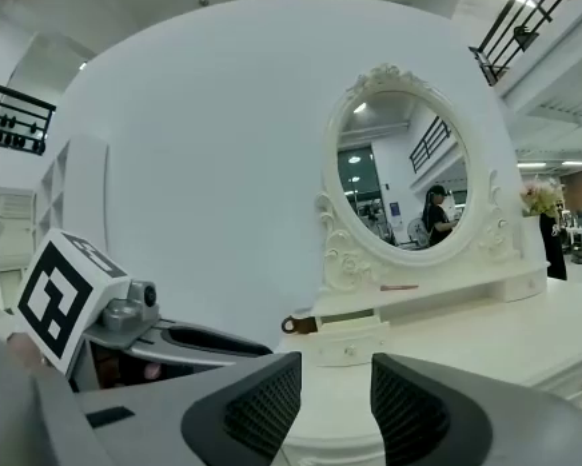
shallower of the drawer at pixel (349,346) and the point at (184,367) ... the point at (184,367)
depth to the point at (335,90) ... 26.2 in
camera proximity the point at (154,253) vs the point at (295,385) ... the point at (295,385)
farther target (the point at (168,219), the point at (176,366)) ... the point at (168,219)
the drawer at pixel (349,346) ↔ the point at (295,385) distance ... 12.3 in
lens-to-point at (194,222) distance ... 31.8 in
